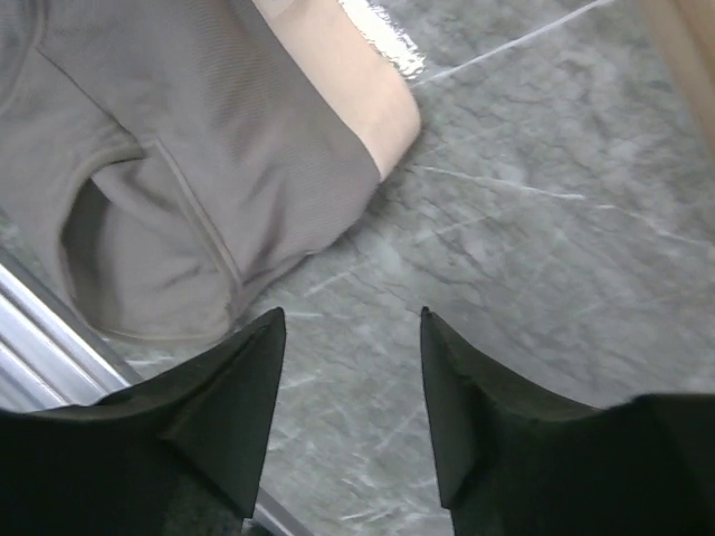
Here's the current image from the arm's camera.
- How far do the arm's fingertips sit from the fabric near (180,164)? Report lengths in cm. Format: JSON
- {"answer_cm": 12.9}
